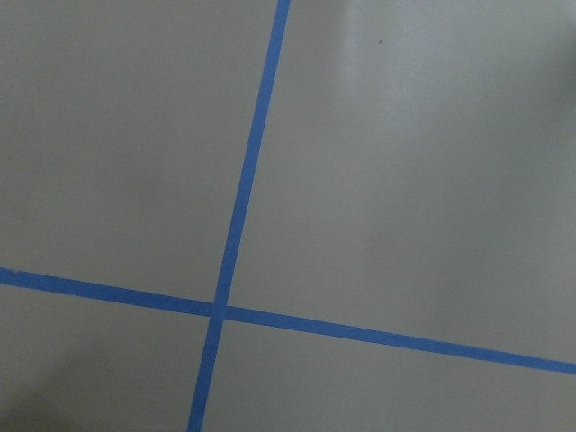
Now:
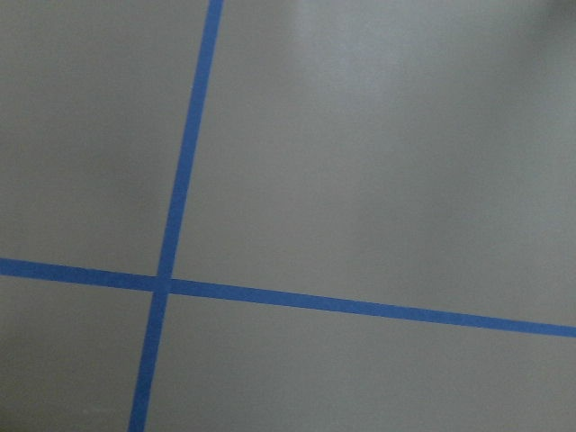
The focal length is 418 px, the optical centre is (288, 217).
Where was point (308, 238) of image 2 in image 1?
[351, 271]
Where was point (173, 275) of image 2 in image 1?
[228, 303]
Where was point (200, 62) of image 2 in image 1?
[260, 106]
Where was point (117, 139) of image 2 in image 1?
[184, 175]
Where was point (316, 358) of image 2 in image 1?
[355, 385]
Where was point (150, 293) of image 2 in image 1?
[208, 318]
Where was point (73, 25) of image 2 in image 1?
[150, 71]
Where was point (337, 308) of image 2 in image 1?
[377, 338]
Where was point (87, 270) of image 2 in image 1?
[153, 295]
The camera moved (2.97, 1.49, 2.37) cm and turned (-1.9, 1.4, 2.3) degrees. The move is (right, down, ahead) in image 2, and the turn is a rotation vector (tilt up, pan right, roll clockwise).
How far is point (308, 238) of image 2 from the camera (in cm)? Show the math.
In image 1: (351, 271)
Lens distortion: small
Without the rotation = (351, 271) rotated by (1.9, -1.4, -2.3) degrees = (342, 254)
Shift in x = 342 - 308 = 34 px
Pixels from centre = 342 - 288 = 54 px
Depth = (focal length × move right - pixels from centre × move ahead) / shift = (418 × 2.97 - 54 × 2.37) / 34 = (1241.46 - 127.98) / 34 = 1113.48 / 34 = 32.7 cm
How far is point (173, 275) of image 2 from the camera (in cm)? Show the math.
In image 1: (228, 303)
Lens distortion: small
Without the rotation = (228, 303) rotated by (1.9, -1.4, -2.3) degrees = (221, 291)
Shift in x = 221 - 173 = 48 px
Pixels from centre = 221 - 288 = -67 px
Depth = (focal length × move right - pixels from centre × move ahead) / shift = (418 × 2.97 - (-67) × 2.37) / 48 = (1241.46 - (-158.79)) / 48 = 1400.25 / 48 = 29.2 cm
